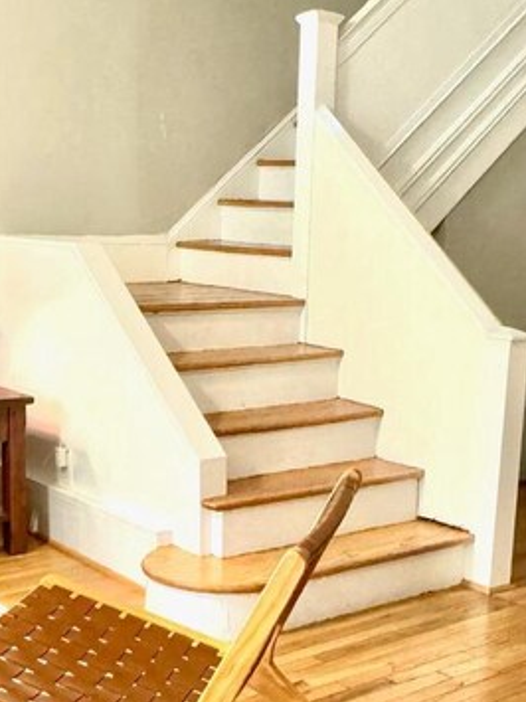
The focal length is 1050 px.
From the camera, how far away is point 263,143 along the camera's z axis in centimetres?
516

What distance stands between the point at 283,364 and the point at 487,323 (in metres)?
0.83

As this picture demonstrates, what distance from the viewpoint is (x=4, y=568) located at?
3.71 metres

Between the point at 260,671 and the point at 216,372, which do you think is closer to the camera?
the point at 260,671

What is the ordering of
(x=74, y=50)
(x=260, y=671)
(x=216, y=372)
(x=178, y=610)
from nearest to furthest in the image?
1. (x=260, y=671)
2. (x=178, y=610)
3. (x=216, y=372)
4. (x=74, y=50)

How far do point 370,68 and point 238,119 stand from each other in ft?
2.66

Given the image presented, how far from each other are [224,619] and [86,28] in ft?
8.82

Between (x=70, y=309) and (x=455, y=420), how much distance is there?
56.6 inches

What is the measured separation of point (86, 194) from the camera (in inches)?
183

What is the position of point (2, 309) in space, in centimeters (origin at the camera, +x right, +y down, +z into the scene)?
(-106, -16, 431)

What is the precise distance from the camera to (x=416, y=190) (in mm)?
4706

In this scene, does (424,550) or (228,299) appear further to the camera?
(228,299)

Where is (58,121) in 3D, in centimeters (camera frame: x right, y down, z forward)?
(-86, -95, 454)

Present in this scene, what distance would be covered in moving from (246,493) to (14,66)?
2.12 metres

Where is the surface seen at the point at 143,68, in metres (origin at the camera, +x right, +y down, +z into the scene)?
(-0.52, -1.21, 4.76)

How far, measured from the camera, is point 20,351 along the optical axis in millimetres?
4222

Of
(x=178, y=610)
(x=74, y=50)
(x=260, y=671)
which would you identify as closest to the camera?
(x=260, y=671)

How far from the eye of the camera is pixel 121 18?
468cm

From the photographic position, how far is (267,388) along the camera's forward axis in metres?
4.02

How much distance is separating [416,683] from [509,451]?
1020 millimetres

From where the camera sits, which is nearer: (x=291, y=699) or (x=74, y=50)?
(x=291, y=699)

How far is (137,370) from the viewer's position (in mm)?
3486

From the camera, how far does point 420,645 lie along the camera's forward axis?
3100 mm
